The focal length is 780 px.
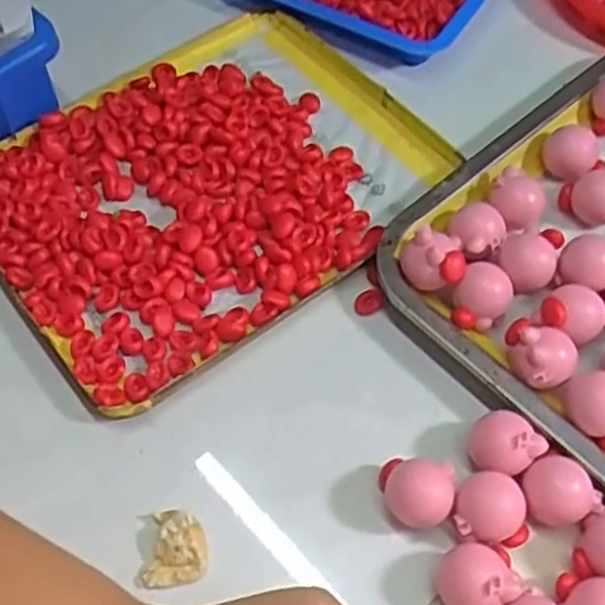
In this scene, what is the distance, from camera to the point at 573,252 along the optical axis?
401mm

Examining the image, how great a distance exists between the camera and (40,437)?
1.258ft

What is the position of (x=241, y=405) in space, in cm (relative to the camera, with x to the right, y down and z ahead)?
(-2.9, 5.0, 37.6)

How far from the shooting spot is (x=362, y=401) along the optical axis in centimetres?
39.0

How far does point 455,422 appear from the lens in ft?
1.258

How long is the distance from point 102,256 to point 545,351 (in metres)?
0.232

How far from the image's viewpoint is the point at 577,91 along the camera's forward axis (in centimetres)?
48.3

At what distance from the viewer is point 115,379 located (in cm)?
38.8

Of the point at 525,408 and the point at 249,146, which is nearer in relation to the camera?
the point at 525,408

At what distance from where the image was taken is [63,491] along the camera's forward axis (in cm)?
36.6

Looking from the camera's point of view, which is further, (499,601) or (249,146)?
(249,146)

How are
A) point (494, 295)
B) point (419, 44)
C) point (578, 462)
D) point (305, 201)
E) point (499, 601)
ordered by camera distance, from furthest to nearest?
point (419, 44) → point (305, 201) → point (494, 295) → point (578, 462) → point (499, 601)

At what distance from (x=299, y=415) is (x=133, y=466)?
0.083 meters

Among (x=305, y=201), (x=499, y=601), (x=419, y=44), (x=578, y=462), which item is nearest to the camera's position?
(x=499, y=601)

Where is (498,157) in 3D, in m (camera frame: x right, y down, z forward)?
(0.112, -0.083, 0.450)

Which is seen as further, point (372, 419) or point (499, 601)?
point (372, 419)

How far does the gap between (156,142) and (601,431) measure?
0.293 m

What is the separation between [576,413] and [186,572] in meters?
0.193

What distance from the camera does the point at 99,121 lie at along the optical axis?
0.469 metres

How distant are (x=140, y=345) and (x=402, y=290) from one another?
138 mm

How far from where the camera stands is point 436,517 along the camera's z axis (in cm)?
33.8

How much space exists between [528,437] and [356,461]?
0.080 m

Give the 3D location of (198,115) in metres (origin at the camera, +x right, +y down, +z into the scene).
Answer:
(-0.063, -0.114, 0.472)
